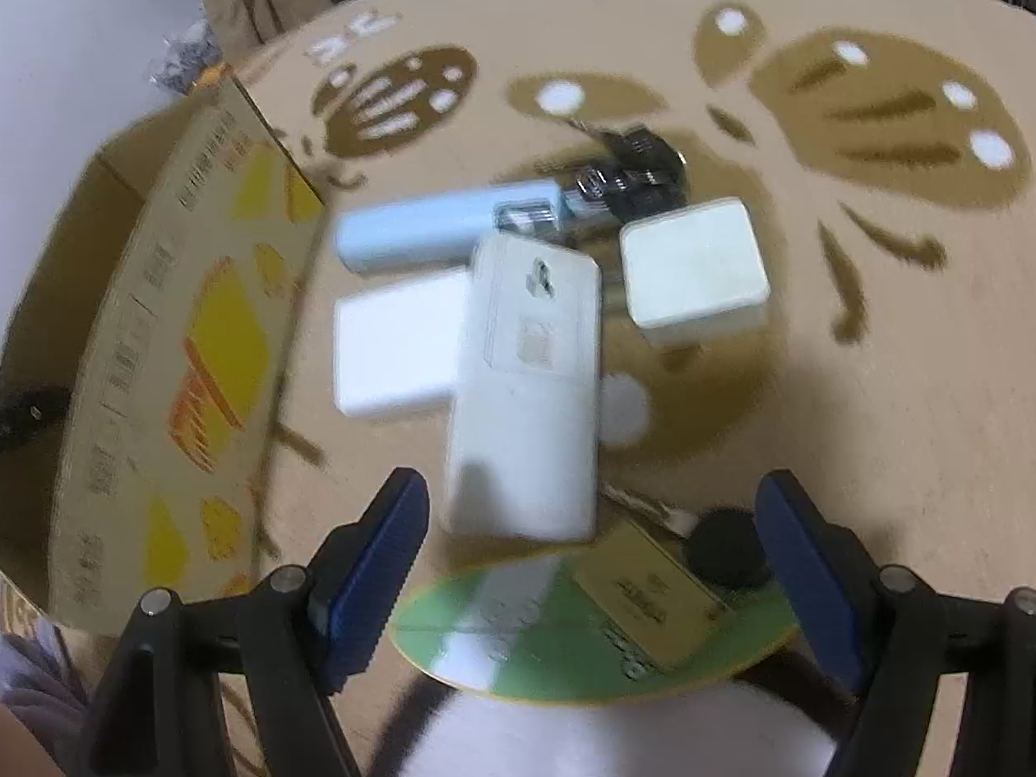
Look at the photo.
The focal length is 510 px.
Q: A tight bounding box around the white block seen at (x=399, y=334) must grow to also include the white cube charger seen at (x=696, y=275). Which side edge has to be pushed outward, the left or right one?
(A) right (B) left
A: (A)
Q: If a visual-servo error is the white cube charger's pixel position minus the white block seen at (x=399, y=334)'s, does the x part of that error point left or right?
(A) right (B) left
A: (A)
